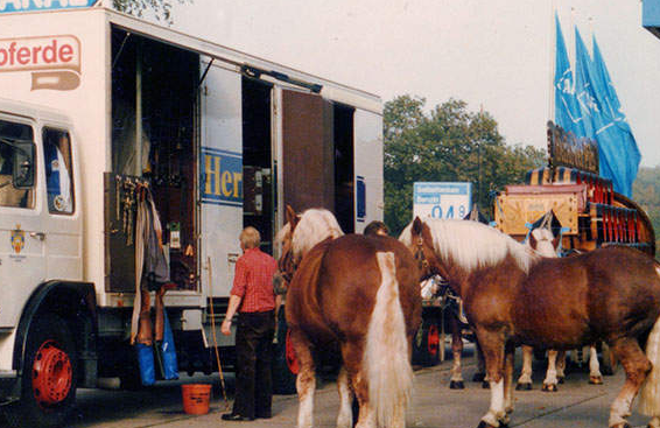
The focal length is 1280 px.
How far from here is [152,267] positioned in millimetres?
12108

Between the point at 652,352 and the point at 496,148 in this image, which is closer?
the point at 652,352

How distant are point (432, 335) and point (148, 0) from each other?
23447 millimetres

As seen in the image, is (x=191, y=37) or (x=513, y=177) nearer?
(x=191, y=37)

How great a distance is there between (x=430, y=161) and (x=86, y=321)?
208 ft

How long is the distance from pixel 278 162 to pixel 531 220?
4320 millimetres

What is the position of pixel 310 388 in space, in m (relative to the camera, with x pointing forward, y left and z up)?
(10.26, 0.15, -1.40)

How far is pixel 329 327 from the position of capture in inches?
395

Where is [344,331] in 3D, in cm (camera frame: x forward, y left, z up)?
(986, -11, -90)

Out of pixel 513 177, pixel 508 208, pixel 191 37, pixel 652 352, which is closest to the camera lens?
pixel 652 352

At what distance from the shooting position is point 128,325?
12673 mm

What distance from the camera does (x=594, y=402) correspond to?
14.2 m

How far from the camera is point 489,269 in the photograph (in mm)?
11510

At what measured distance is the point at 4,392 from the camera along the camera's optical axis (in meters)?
10.7

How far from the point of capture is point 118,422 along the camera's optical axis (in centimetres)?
1255

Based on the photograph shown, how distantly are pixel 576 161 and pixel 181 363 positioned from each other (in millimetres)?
11514

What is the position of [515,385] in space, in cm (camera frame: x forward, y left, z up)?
(1621, -232, -215)

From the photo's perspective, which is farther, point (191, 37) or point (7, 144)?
point (191, 37)

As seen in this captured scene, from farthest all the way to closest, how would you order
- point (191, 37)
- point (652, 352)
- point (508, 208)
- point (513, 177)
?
1. point (513, 177)
2. point (508, 208)
3. point (191, 37)
4. point (652, 352)

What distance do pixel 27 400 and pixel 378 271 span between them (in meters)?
3.42

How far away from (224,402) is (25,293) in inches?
161

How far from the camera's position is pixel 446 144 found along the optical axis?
75.5 m

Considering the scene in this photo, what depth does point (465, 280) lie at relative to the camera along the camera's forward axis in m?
11.6
